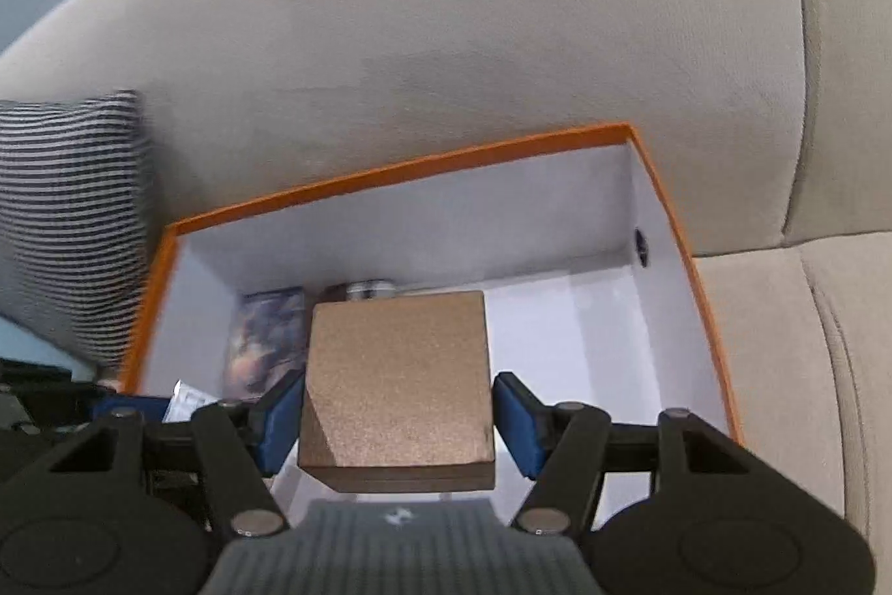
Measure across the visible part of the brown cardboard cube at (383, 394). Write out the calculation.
Real size ≈ 4.7 cm
Edges: (305, 398), (490, 390)
Size in pixels = √((490 - 305)² + (398 - 390)²) = 185 px
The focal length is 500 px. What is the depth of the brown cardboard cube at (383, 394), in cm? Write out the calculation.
Depth = focal length · real size / size in pixels = 500 · 4.7 / 185 = 12.7 cm
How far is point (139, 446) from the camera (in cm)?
7.2
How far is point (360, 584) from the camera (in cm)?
4.7
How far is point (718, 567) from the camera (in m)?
0.04
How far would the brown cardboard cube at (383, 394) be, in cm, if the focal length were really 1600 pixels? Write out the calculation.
Depth = focal length · real size / size in pixels = 1600 · 4.7 / 185 = 40.6 cm
